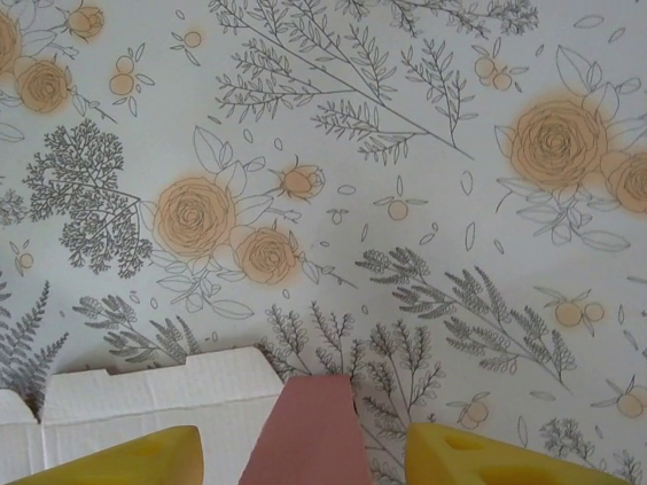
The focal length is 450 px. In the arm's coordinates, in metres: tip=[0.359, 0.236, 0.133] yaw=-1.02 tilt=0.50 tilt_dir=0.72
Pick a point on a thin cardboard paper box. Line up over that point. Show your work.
Thin cardboard paper box: at (224, 392)
Going straight down, the gripper lands at: (324, 364)
Error right in the image ~ -0.048 m
Error up in the image ~ -0.014 m
Image right, in the arm's axes = (cos(yaw), sin(yaw)) = (cos(-1.02), sin(-1.02)) = (0.523, -0.852)
Image up, in the arm's axes = (-sin(yaw), cos(yaw)) = (0.852, 0.523)
Move = error right * image right + error up * image up = -0.048 * (0.523, -0.852) + (-0.014) * (0.852, 0.523) = (-0.037, 0.034) m
Goal = tip + move = (0.359, 0.236) + (-0.037, 0.034) = (0.322, 0.270) m
Distance to move = sqrt((-0.037)**2 + 0.034**2) = 0.050 m
Lined up to begin with (within 0.02 m)? 0.050 >= 0.02, so no
